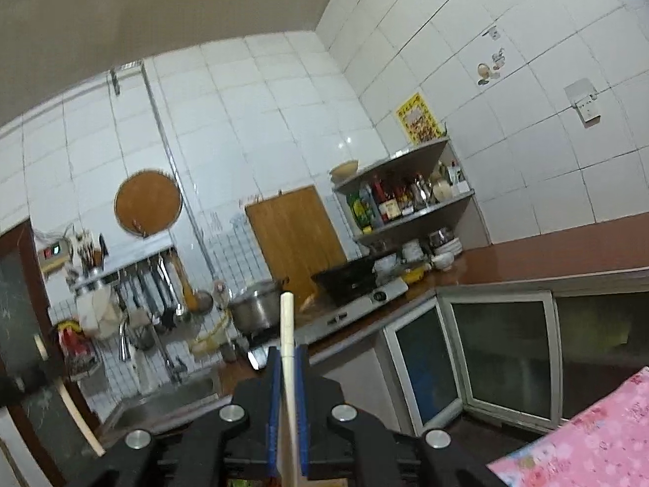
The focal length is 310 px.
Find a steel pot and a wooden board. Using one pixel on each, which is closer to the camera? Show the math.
Steel pot: at (255, 308), depth ≈ 117.4 cm
Wooden board: at (294, 229), depth ≈ 163.4 cm
Compare the depths: 117.4 < 163.4
Closer: steel pot
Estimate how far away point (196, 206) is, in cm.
152.8
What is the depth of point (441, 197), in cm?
139.8
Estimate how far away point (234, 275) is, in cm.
154.9
